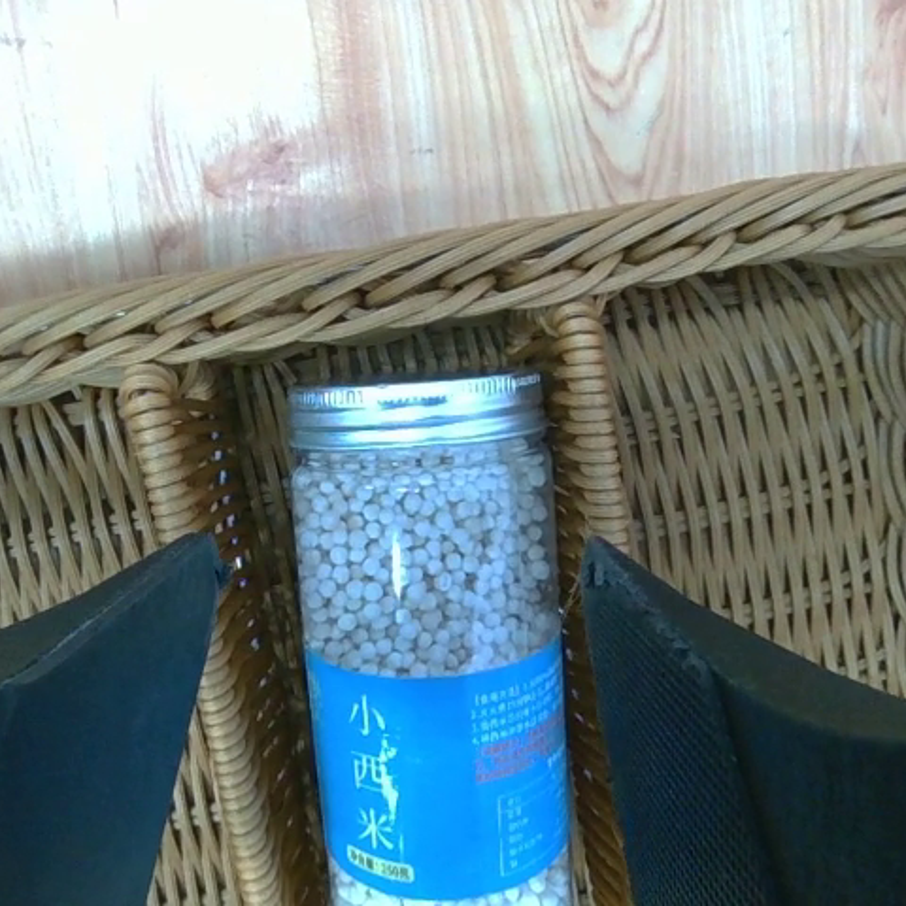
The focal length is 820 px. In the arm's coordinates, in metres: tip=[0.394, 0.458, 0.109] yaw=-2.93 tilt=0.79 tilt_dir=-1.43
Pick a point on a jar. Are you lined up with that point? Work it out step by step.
Jar: pixel (421, 476)
Where the gripper would land if lowered straight down: (388, 538)
Offset right in the picture: about 0.007 m
Offset up in the picture: about 0.013 m
Picture right, in the arm's axes = (cos(yaw), sin(yaw)) = (cos(-2.93), sin(-2.93)) = (-0.978, -0.210)
Picture up, in the arm's axes = (-sin(yaw), cos(yaw)) = (0.210, -0.978)
Move = offset right * picture right + offset up * picture up = 0.007 * (-0.978, -0.210) + 0.013 * (0.210, -0.978) = (-0.004, -0.014) m
Target = tip + move = (0.394, 0.458) + (-0.004, -0.014) = (0.390, 0.444) m
Distance to move = sqrt((-0.004)^2 + (-0.014)^2) = 0.015 m
Lined up (within 0.02 m)? 0.015 < 0.02, so yes
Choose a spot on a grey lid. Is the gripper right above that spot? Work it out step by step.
Grey lid: pixel (467, 406)
Where the gripper would land if lowered straight down: (388, 538)
Offset right in the picture: about 0.016 m
Offset up in the picture: about 0.026 m
Picture right, in the arm's axes = (cos(yaw), sin(yaw)) = (cos(-2.93), sin(-2.93)) = (-0.978, -0.210)
Picture up, in the arm's axes = (-sin(yaw), cos(yaw)) = (0.210, -0.978)
Move = offset right * picture right + offset up * picture up = 0.016 * (-0.978, -0.210) + 0.026 * (0.210, -0.978) = (-0.010, -0.029) m
Target = tip + move = (0.394, 0.458) + (-0.010, -0.029) = (0.384, 0.429) m
Distance to move = sqrt((-0.010)^2 + (-0.029)^2) = 0.031 m
Lined up (within 0.02 m)? 0.031 >= 0.02, so no
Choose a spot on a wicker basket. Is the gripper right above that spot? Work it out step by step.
Wicker basket: pixel (799, 335)
Where the gripper would land if lowered straight down: (388, 538)
Offset right in the picture: about 0.112 m
Offset up in the picture: about 0.045 m
Picture right, in the arm's axes = (cos(yaw), sin(yaw)) = (cos(-2.93), sin(-2.93)) = (-0.978, -0.210)
Picture up, in the arm's axes = (-sin(yaw), cos(yaw)) = (0.210, -0.978)
Move = offset right * picture right + offset up * picture up = 0.112 * (-0.978, -0.210) + 0.045 * (0.210, -0.978) = (-0.100, -0.068) m
Target = tip + move = (0.394, 0.458) + (-0.100, -0.068) = (0.294, 0.390) m
Distance to move = sqrt((-0.100)^2 + (-0.068)^2) = 0.121 m
Lined up (within 0.02 m)? 0.121 >= 0.02, so no
